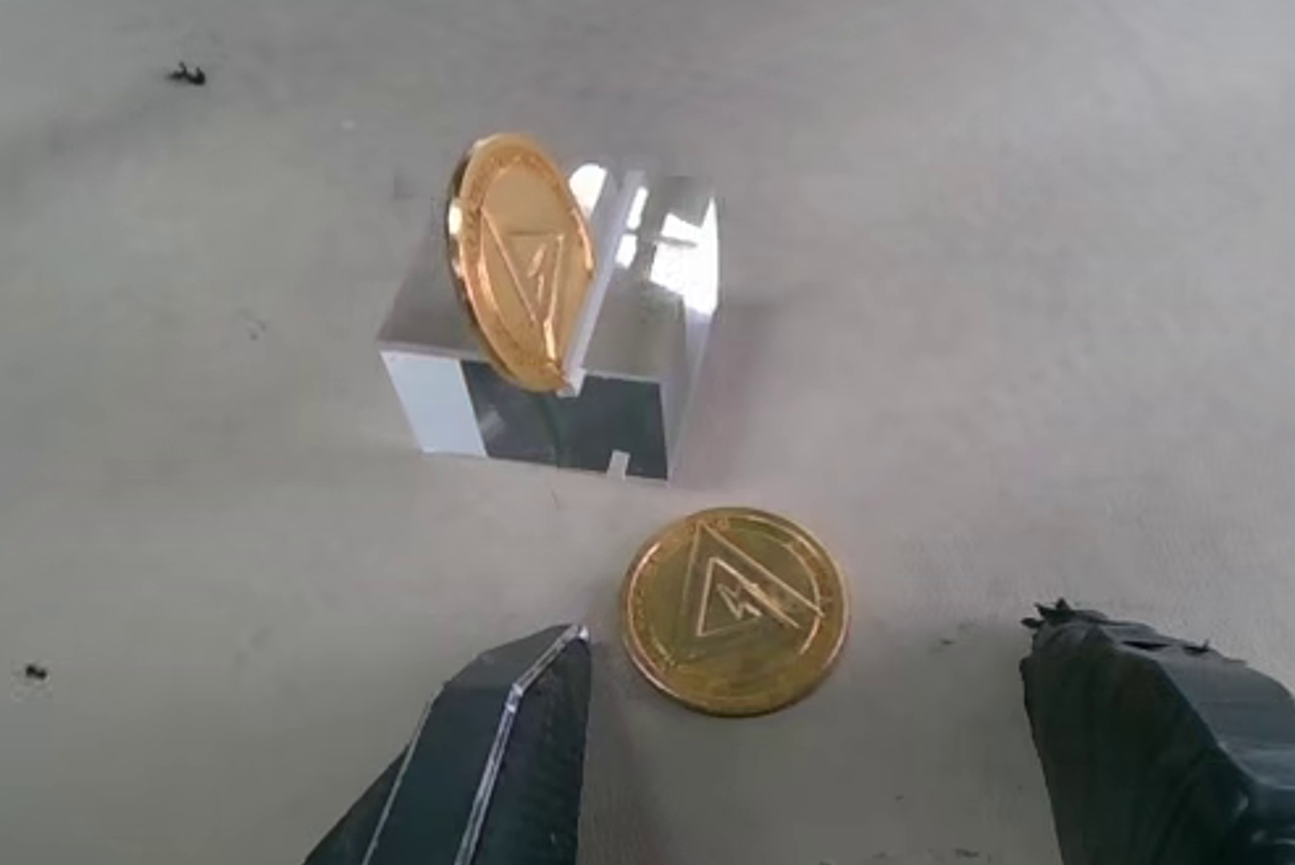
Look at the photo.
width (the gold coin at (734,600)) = 2.3 centimetres
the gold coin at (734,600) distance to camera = 10.5 centimetres
